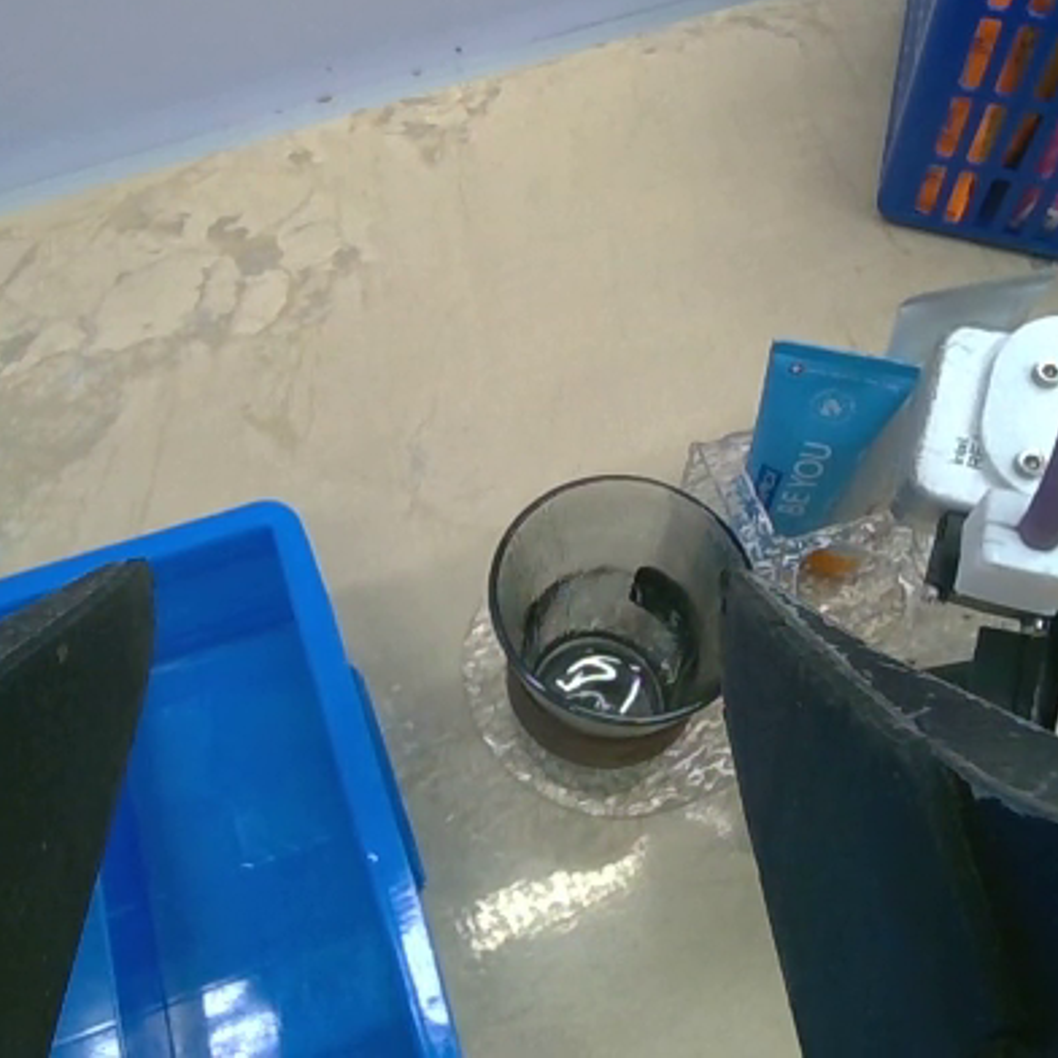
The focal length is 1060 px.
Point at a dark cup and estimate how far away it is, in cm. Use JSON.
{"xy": [608, 570], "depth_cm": 37.3}
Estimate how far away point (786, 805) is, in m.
0.115
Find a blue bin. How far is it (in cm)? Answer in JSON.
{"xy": [252, 929], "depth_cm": 36.7}
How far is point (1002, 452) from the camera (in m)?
0.201
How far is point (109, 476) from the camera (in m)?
0.472
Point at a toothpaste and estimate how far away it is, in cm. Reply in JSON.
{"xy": [829, 398], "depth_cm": 32.9}
